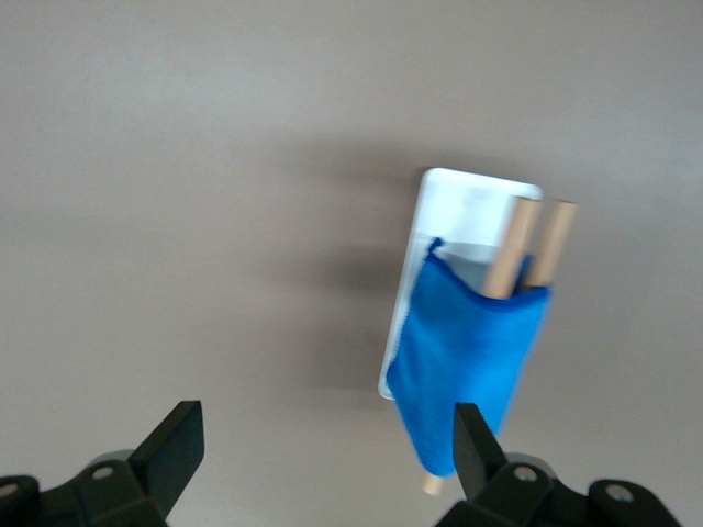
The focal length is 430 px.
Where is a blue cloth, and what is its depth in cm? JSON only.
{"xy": [467, 340], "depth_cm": 29.7}
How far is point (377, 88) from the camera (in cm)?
36.7
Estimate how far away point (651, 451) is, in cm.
49.8
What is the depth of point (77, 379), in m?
0.43
